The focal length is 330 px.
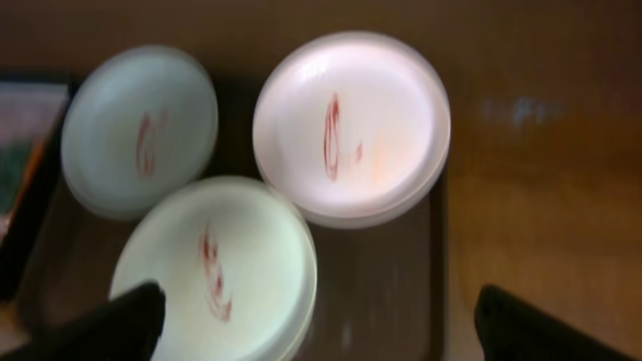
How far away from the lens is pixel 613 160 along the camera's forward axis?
29.6 centimetres

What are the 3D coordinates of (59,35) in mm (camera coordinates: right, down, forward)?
(-388, -216, 484)

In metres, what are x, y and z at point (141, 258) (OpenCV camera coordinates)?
(-0.171, 0.077, 0.315)

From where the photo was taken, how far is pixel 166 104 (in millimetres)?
389

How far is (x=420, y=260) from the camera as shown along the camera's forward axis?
0.291 metres

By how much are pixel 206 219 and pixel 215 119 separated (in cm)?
11.2

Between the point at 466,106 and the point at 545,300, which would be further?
the point at 466,106

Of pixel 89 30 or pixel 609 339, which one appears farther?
pixel 89 30

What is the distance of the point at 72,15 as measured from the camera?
0.496 m

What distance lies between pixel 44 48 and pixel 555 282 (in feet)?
2.290

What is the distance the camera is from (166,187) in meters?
0.356

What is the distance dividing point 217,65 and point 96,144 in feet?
0.565

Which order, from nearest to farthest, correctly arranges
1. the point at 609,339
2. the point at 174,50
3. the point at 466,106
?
the point at 609,339, the point at 466,106, the point at 174,50

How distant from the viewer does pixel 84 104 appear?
0.384 metres

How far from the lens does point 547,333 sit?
66mm

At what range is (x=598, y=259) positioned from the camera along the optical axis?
27.0 centimetres

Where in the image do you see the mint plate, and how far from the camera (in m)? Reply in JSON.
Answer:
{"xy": [140, 126], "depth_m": 0.386}

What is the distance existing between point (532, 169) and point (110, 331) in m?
0.342
